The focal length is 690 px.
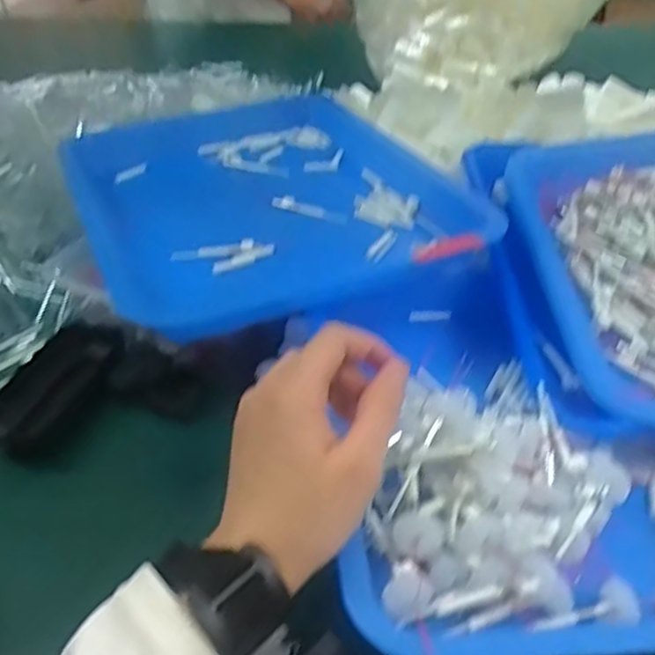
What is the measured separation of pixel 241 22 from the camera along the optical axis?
152.9cm

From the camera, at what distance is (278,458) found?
285 millimetres

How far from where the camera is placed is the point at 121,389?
454mm

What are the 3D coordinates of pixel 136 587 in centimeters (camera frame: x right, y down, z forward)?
(-7.6, 10.4, 27.3)

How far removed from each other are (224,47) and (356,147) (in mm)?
1094

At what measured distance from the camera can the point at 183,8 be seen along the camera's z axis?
4.701 ft

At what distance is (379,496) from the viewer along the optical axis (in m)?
0.347

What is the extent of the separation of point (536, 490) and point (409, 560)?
0.261ft

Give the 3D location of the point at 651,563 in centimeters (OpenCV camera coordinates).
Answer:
(16.0, 11.7, 33.9)

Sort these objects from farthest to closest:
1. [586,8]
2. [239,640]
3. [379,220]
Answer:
1. [586,8]
2. [379,220]
3. [239,640]

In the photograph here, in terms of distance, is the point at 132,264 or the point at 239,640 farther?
the point at 132,264

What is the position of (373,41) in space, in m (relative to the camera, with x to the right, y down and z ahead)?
(0.058, -0.360, 0.865)

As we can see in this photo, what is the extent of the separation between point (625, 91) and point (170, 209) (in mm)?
465

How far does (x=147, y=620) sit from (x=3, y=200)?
0.540 m

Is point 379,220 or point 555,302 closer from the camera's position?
point 555,302

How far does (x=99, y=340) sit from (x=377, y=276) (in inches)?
8.32

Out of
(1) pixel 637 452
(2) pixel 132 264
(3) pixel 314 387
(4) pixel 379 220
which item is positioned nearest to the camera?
(3) pixel 314 387

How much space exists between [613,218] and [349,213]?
19.1 cm

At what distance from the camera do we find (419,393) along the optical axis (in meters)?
0.363

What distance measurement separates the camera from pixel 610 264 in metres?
0.455

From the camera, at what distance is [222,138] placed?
25.50 inches

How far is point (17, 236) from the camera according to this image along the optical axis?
619mm

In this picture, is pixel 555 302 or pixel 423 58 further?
pixel 423 58
